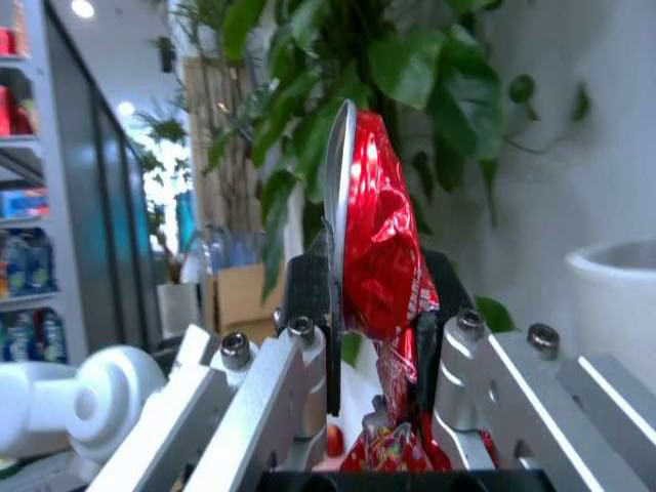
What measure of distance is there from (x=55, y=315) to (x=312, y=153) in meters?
1.29

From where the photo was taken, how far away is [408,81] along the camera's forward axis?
637mm

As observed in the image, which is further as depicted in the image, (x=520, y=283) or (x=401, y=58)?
(x=520, y=283)

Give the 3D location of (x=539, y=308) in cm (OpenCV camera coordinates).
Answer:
(61.1, 13.1, 95.1)

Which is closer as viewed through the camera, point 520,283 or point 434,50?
point 434,50

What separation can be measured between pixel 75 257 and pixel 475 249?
1.51m

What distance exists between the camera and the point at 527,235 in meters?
0.97

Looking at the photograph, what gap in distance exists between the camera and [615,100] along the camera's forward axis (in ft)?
2.41

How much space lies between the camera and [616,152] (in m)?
0.74

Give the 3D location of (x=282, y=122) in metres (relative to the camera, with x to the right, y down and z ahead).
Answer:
(-0.095, -0.199, 0.704)

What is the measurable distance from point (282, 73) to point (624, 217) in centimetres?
81.8

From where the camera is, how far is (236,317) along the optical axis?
51.47 inches

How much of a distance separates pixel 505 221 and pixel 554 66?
342mm

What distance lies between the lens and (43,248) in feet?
4.39

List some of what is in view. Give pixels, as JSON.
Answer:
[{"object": "crumpled red wrapper", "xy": [382, 261]}]

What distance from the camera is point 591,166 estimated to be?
2.597ft

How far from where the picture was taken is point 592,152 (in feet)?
2.58

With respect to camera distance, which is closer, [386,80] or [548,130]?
[386,80]
